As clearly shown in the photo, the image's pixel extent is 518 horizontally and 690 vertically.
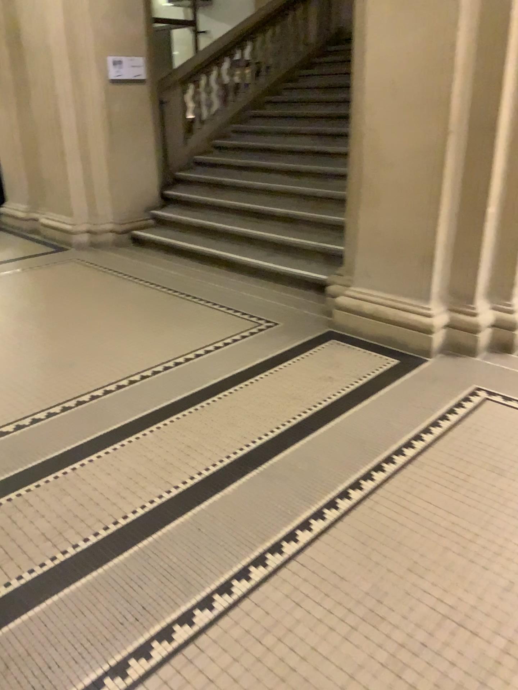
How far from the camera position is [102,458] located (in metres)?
2.50

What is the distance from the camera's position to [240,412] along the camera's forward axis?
112 inches

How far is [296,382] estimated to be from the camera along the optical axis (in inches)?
123

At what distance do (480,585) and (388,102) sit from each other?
2.50 m

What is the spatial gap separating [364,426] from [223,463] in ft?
2.31

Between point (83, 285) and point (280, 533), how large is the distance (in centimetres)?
338

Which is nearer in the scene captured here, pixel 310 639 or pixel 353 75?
pixel 310 639

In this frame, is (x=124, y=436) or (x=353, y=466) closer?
(x=353, y=466)

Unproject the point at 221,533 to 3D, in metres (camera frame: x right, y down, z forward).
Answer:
(-0.13, 0.70, 2.04)

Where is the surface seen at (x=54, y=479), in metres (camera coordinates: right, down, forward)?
(-0.84, 0.59, 2.36)

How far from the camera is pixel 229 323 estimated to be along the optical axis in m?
3.99

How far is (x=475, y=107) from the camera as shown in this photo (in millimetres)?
3061

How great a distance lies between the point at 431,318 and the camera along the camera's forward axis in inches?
133

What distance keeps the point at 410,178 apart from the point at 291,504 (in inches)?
79.2

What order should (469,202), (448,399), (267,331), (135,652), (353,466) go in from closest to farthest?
(135,652)
(353,466)
(448,399)
(469,202)
(267,331)

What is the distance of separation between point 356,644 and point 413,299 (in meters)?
2.26

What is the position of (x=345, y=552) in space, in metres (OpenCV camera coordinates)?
(0.30, 0.74, 1.96)

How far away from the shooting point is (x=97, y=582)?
72.4 inches

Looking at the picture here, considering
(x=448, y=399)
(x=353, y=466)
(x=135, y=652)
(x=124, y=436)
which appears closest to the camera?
(x=135, y=652)

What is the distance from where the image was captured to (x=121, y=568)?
190 centimetres

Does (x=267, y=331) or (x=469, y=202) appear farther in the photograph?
(x=267, y=331)

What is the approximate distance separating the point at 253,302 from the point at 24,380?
1820 mm

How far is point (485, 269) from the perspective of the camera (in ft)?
10.8
